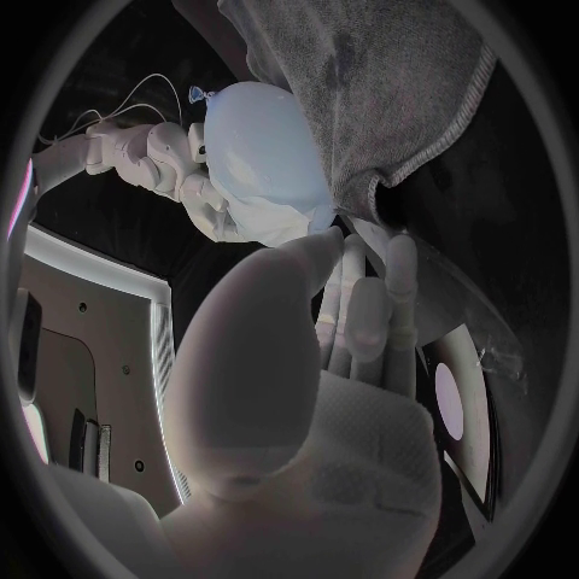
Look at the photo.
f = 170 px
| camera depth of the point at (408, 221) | 111 millimeters. |
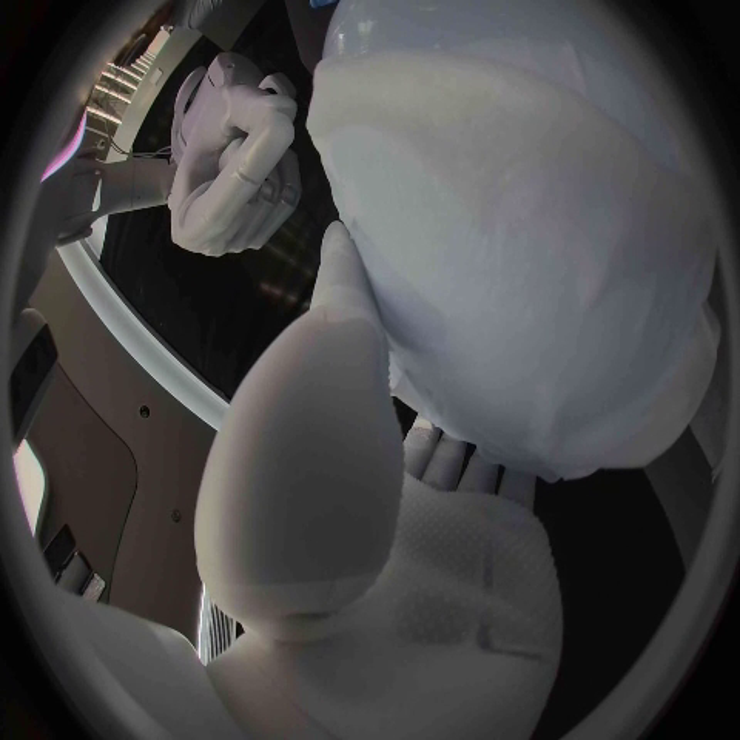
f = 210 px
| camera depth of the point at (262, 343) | 1265 millimeters. |
